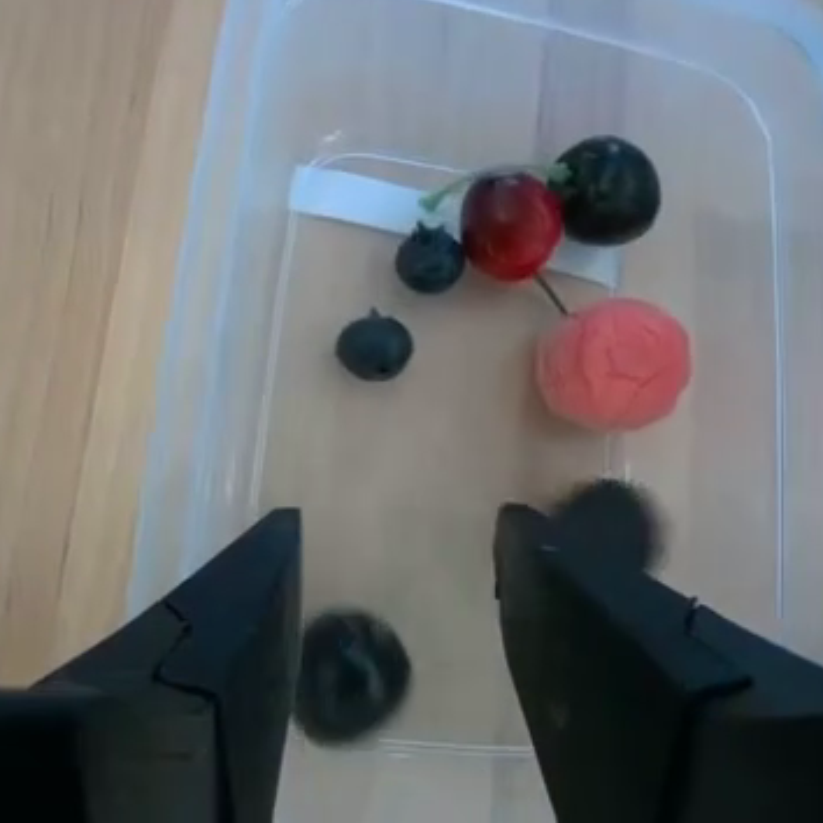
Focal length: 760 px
If you spun the picture half a turn, which of the pink berry or the red cherry at (512,224) would sit lower in the frame? the red cherry
Judging by the camera image, is 'the gripper is not to the right of the pink berry' false or true? true
